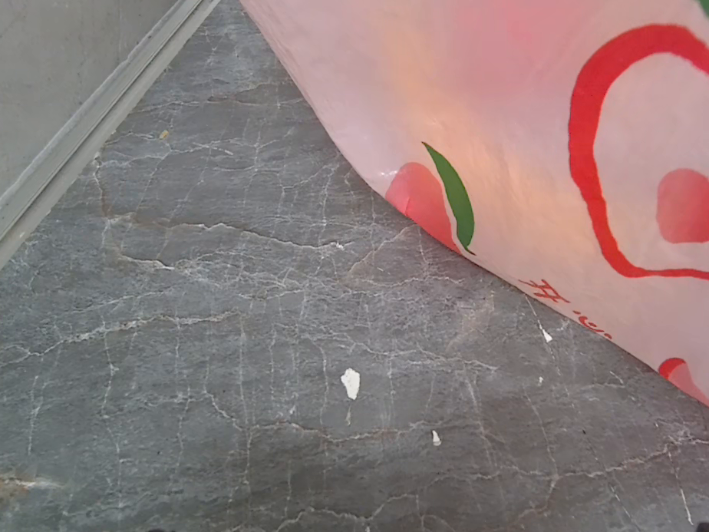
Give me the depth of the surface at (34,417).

Estimated at 18.6 cm.

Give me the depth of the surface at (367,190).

Estimated at 22.5 cm.

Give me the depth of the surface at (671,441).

Estimated at 14.8 cm.

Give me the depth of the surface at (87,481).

Estimated at 17.1 cm.

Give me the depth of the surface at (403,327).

Estimated at 18.4 cm.

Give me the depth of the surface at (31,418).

Estimated at 18.6 cm.

